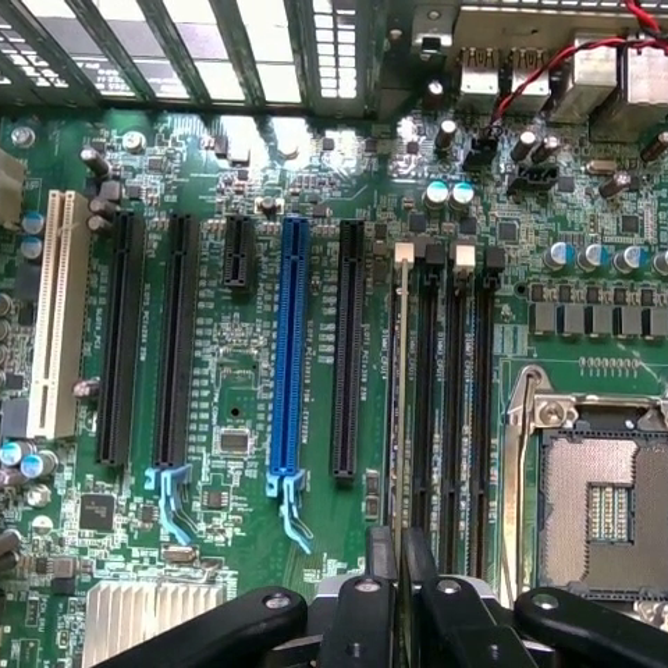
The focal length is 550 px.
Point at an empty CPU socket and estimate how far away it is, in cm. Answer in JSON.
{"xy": [608, 508], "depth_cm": 19.4}
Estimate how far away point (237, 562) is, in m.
0.194
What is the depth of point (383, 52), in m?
0.180
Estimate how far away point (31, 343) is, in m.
0.198
